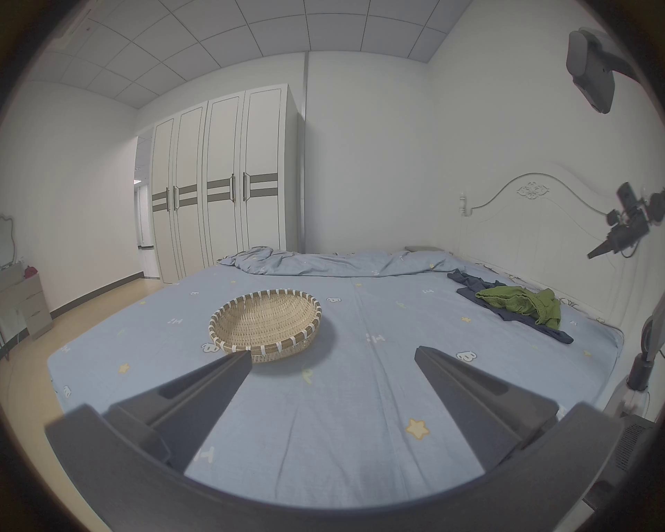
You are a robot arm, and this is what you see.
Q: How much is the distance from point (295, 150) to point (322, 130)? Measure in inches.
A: 15.0 inches.
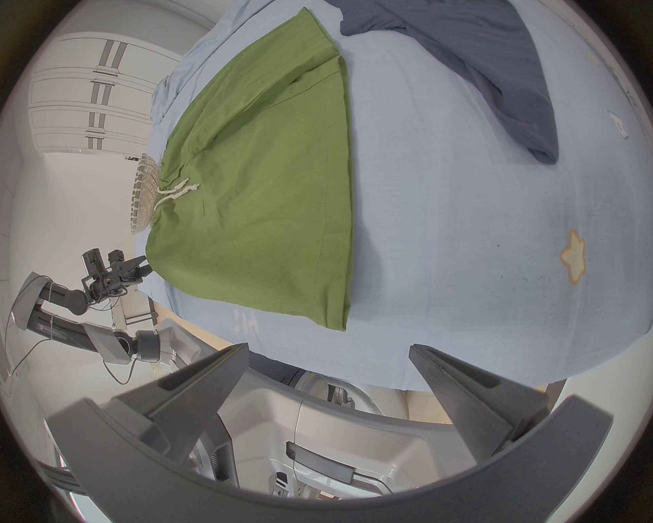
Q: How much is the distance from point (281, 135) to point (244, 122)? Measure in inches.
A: 3.1 inches.
